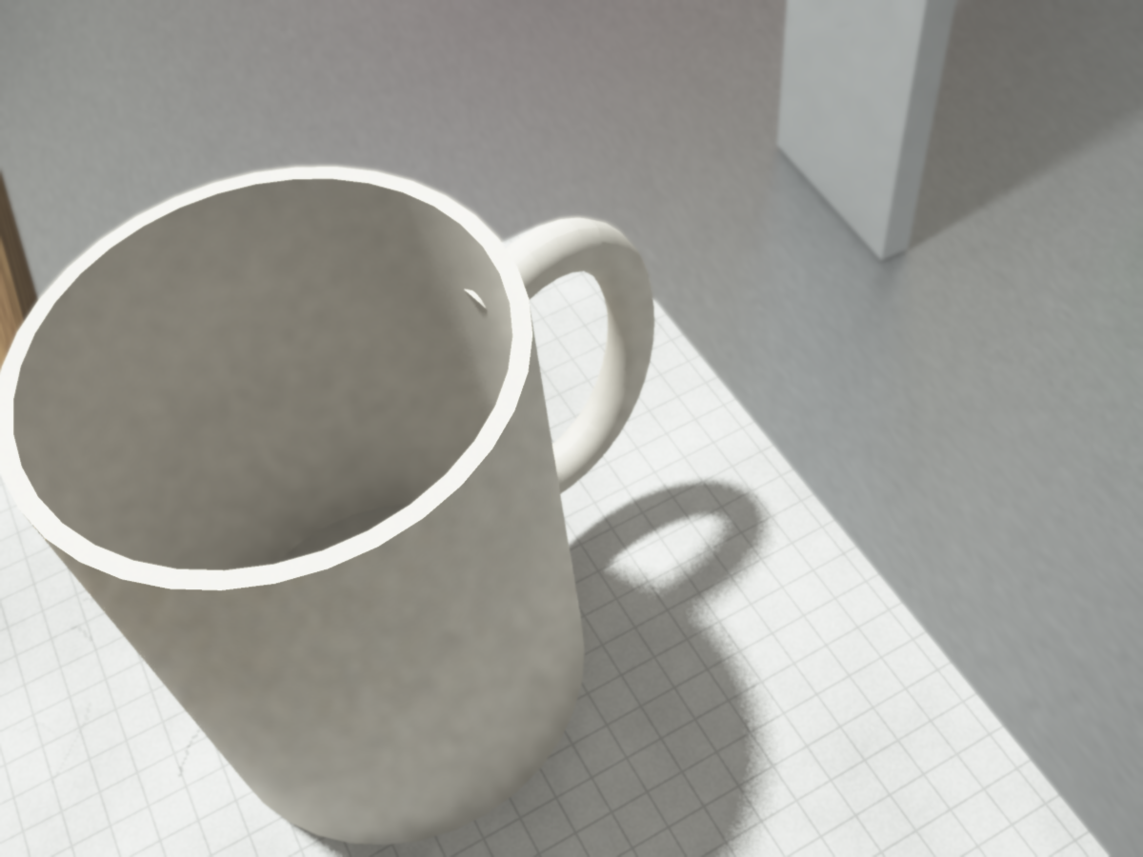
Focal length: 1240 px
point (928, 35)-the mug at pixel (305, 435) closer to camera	mug at pixel (305, 435)
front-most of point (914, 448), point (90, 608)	point (90, 608)
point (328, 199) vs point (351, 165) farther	point (351, 165)
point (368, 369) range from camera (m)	0.255
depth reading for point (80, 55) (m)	1.988
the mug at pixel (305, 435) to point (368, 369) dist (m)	0.024
